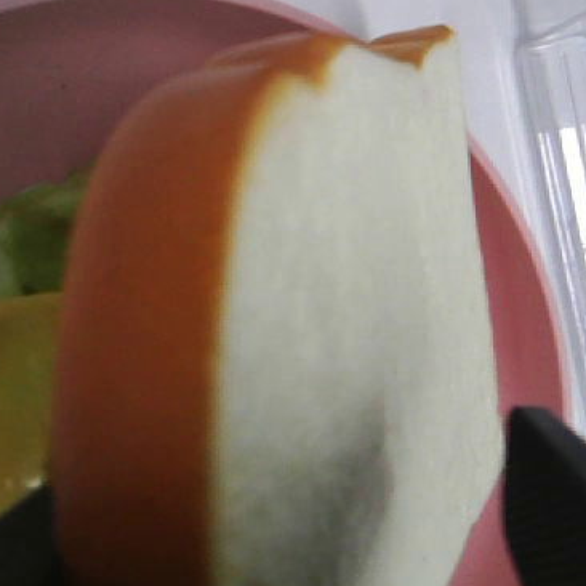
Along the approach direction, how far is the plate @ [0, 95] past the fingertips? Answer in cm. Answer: Measured along the approach axis, the fingertips are short of the plate by 6.8 cm.
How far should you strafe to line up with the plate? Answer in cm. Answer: The off-center distance of the plate from the gripper centerline is 6.8 cm to the left.
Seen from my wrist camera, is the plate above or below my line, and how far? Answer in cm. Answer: In the wrist camera image, the vertical offset of the plate from the gripper's pointing line is 4.5 cm up.
